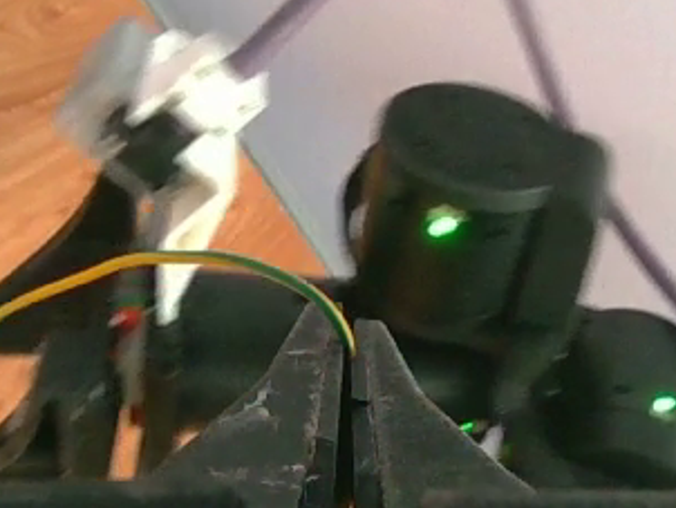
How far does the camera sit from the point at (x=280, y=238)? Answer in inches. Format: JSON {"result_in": 26.7}
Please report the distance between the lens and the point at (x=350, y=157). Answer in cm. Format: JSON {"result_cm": 73.3}
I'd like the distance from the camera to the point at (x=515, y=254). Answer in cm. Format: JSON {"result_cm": 24.2}
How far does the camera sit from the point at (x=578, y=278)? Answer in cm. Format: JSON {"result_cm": 24.3}
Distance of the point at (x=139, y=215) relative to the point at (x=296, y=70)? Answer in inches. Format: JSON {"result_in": 17.0}
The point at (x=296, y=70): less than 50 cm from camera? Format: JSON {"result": false}
